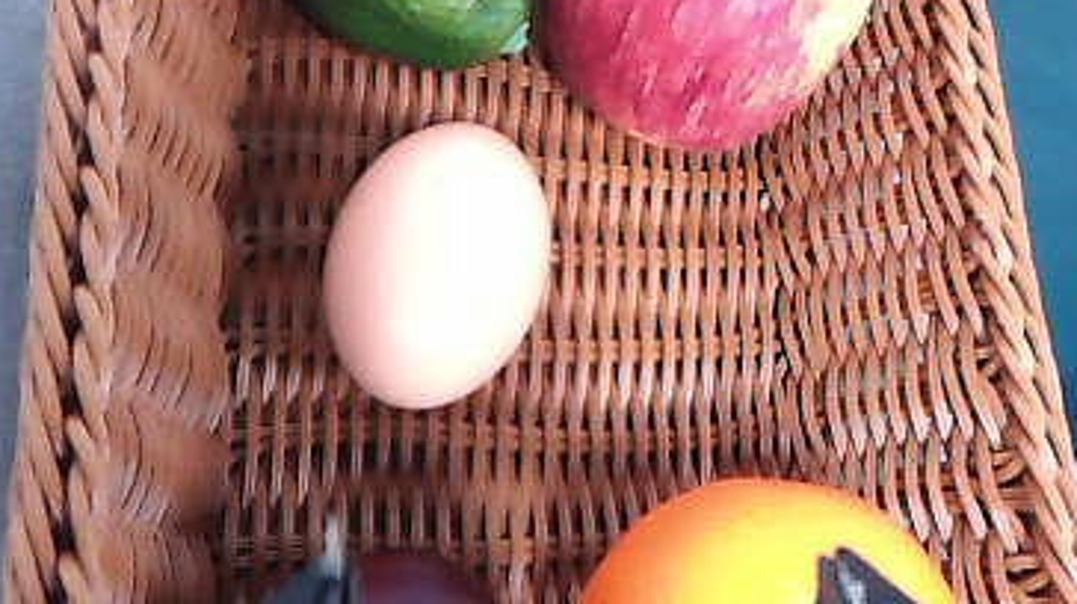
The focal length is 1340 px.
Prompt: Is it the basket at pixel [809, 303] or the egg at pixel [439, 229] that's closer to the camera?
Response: That would be the egg.

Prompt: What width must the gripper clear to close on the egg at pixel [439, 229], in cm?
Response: 4.4 cm or so.

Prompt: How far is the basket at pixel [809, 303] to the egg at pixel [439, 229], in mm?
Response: About 104 mm apart.

